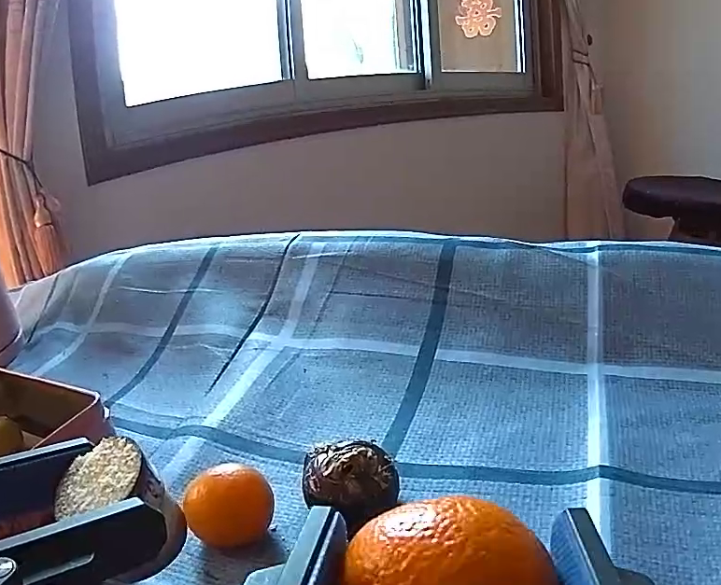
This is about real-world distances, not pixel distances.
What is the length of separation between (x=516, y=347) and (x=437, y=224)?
5.205ft

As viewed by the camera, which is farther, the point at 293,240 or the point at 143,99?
the point at 143,99

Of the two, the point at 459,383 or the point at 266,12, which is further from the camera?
the point at 266,12

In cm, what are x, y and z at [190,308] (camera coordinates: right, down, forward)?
(-13.7, 1.0, 44.8)

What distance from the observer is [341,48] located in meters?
1.653

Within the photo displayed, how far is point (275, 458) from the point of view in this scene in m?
0.288

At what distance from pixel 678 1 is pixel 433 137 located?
4.259 ft

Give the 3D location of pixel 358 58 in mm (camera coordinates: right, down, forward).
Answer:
(-26, -741, 1708)

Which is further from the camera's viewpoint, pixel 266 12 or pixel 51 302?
pixel 266 12

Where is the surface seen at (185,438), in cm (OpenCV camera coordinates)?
(-10.0, 7.8, 30.5)

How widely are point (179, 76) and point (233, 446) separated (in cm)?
130.0

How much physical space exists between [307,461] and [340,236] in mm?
239

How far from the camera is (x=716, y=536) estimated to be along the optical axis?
186mm

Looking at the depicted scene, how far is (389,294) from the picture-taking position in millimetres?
403

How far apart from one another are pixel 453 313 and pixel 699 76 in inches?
89.23

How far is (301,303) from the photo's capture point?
1.376ft

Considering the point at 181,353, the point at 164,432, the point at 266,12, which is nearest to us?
the point at 164,432

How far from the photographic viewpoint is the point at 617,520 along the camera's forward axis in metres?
0.202

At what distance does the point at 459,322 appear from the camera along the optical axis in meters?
0.373

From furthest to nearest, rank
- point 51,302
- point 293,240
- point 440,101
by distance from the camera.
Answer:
point 440,101 → point 51,302 → point 293,240

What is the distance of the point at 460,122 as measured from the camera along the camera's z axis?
1.890 m

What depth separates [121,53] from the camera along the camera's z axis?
48.26 inches

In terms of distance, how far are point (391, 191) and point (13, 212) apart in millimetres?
1103
